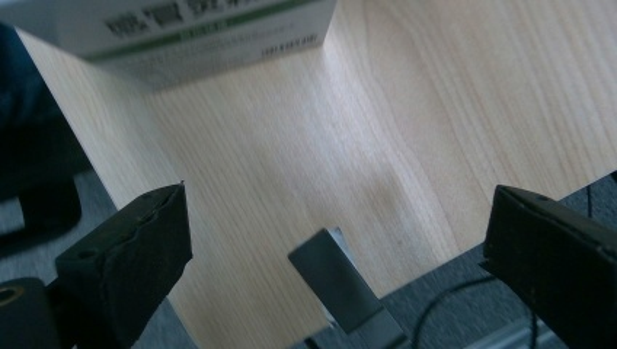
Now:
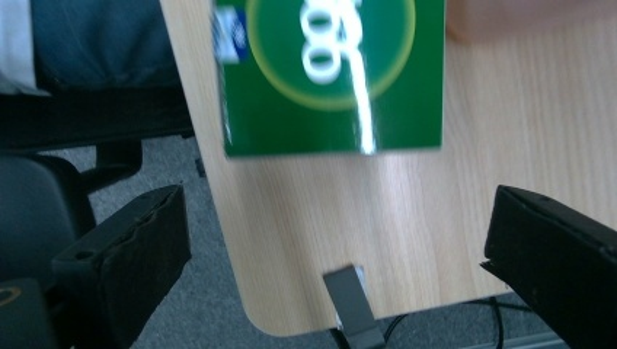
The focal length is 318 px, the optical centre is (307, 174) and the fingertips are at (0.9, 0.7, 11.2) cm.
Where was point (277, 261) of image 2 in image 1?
[218, 252]
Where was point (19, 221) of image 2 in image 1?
out of view
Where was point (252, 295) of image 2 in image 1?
[197, 314]
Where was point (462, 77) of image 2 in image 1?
out of view
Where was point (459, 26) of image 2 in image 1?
out of view
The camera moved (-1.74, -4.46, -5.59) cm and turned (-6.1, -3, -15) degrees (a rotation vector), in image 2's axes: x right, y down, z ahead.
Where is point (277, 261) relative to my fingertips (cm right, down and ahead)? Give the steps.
Match in image 1: (218, 252)
Lens distortion: small
With the camera's turn undone = (218, 252) rotated by (6.1, 3, 15) degrees = (225, 194)
Disparity in y = 194 - 261 = -67 px
Pixels from centre = 194 - 174 = 20 px
Depth = (focal length * move down - pixels from centre * move ahead) / disparity = (318 * (-4.46) - 20 * (-5.59)) / (-67) = (-1418.28 - (-111.8)) / (-67) = -1306.48 / (-67) = 19.5 cm
Right of the camera = (x - centre x) * depth / focal length = (277 - 307) * 19.5 / 318 = -1.8 cm
Down from the camera = (y - centre y) * depth / focal length = (261 - 174) * 19.5 / 318 = 5.3 cm
Offset = (right, down, depth) - fingertips = (-1.8, 5.3, 19.5) - (0.9, 0.7, 11.2) = (-2.7, 4.6, 8.3) cm
Between the fingers? no
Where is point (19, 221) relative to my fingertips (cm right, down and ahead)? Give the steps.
Match in image 1: out of view, so can't triangulate
Depth ≈ 15.6 cm
Right of the camera ≈ -14.3 cm
Down from the camera ≈ 2.4 cm
Offset = (right, down, depth) - fingertips = (-14.3, 2.4, 15.6) - (0.9, 0.7, 11.2) = (-15.2, 1.7, 4.4) cm
Between the fingers? no
